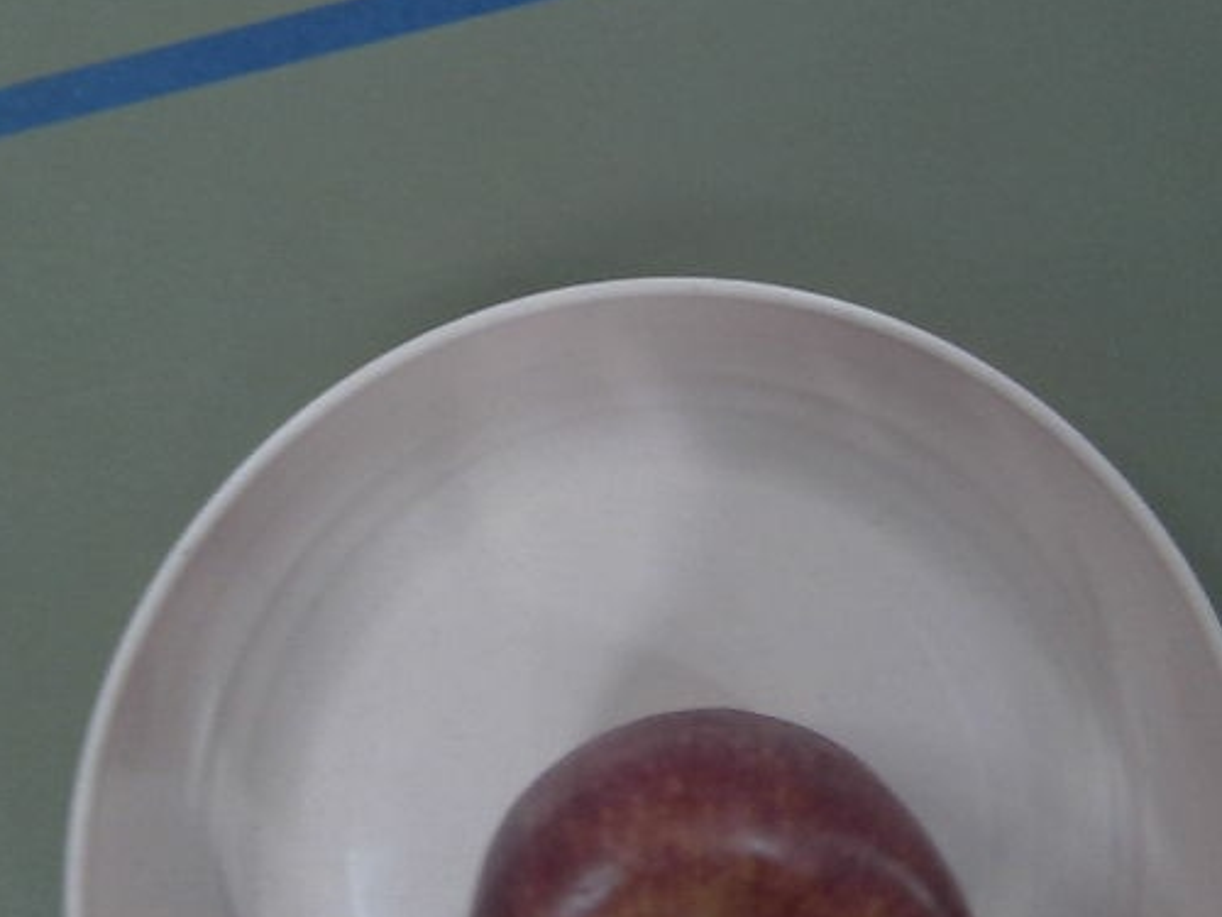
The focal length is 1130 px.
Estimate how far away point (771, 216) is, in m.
0.223
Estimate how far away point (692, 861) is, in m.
0.147
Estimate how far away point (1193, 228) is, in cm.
22.1
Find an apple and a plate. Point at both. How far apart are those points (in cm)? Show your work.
Apple: at (712, 854), depth ≈ 14.7 cm
Plate: at (607, 502), depth ≈ 21.5 cm
Difference in the image plane ≈ 4.4 cm
Depth difference = 21.5 − 14.7 = 6.8 cm
Distance = √(difference in the image plane² + depth difference²) = √(4.4² + 6.8²) = 8.1 cm
